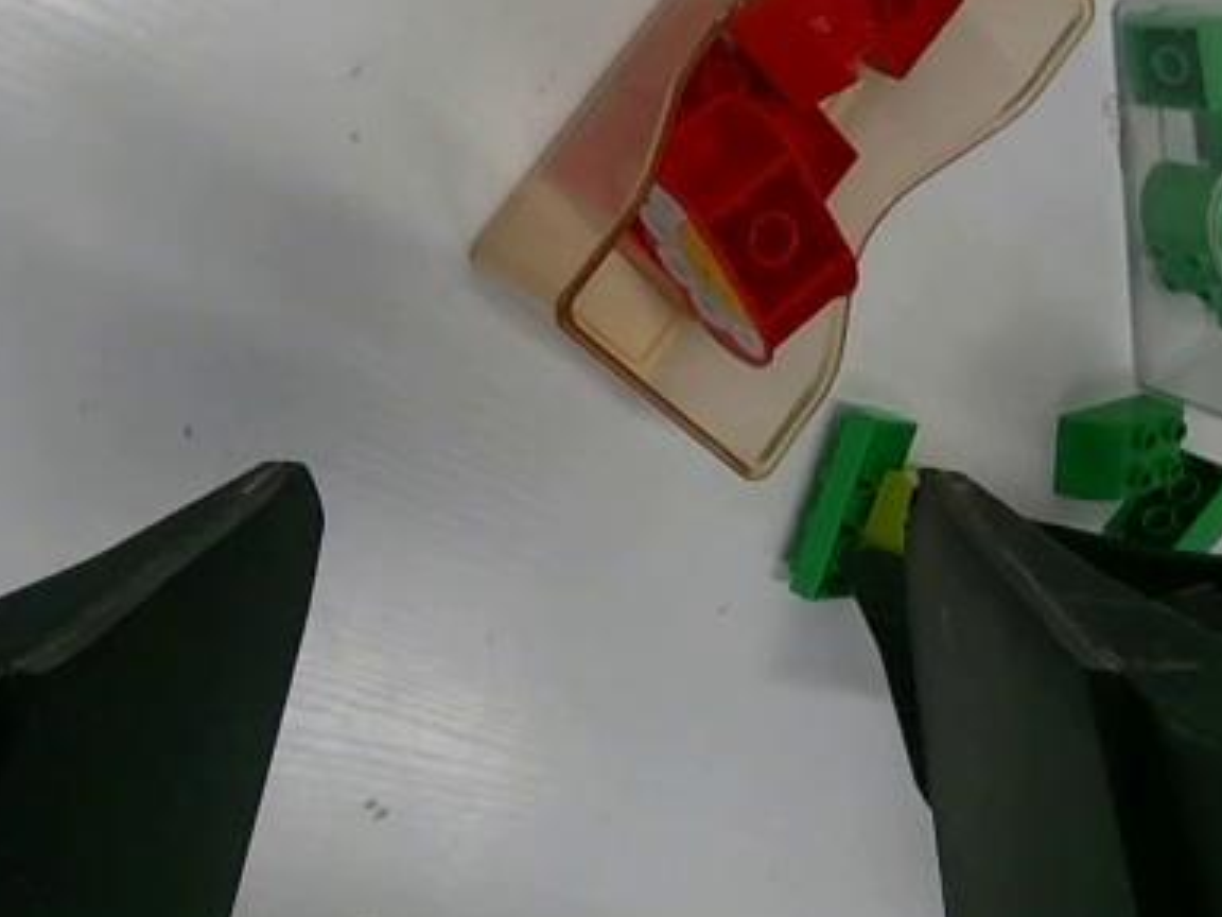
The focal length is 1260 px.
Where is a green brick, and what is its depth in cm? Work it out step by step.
Position in the image: (873, 440)
Edge pixels: (804, 597), (883, 416)
Apparent size = √((883 − 804)² + (597 − 416)²) = 197 px
True size ≈ 6.4 cm
Distance from the camera = focal length × true size ÷ apparent size = 1260 × 6.4 ÷ 197 = 40.9 cm
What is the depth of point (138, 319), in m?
0.30
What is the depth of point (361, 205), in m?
0.32
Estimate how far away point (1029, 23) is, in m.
0.35
